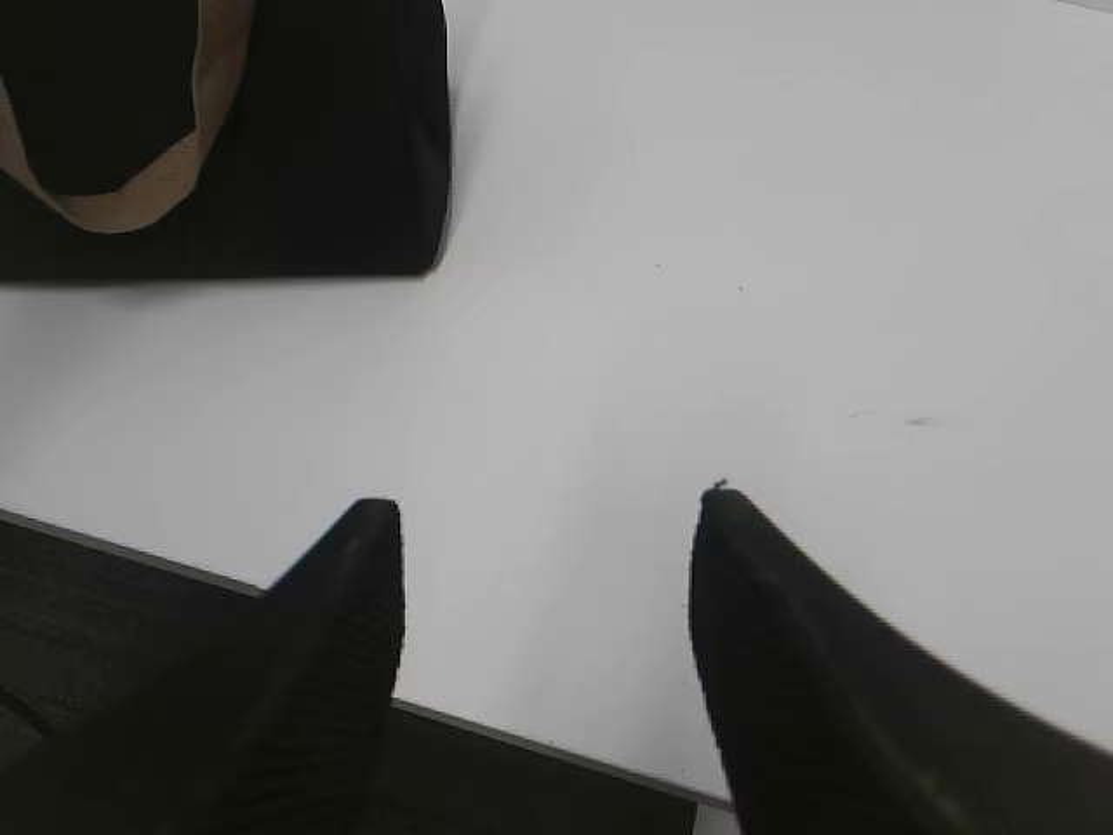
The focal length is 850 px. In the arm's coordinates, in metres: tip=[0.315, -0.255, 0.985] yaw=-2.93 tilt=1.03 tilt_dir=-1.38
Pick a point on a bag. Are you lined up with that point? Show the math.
Bag: pixel (148, 173)
Spot straight below the gripper: (514, 810)
Gap right in the picture ≈ -0.163 m
Gap up in the picture ≈ 0.241 m
Picture right, in the arm's axes = (cos(yaw), sin(yaw)) = (cos(-2.93), sin(-2.93)) = (-0.978, -0.210)
Picture up, in the arm's axes = (-sin(yaw), cos(yaw)) = (0.210, -0.978)
Move = gap right · picture right + gap up · picture up = -0.163 · (-0.978, -0.210) + 0.241 · (0.210, -0.978) = (0.210, -0.201) m
New position = tip + move = (0.315, -0.255) + (0.210, -0.201) = (0.525, -0.456) m
Length of the move = √(0.210² + (-0.201)²) = 0.291 m
Lined up (within 0.02 m)? 0.291 ≥ 0.02, so no
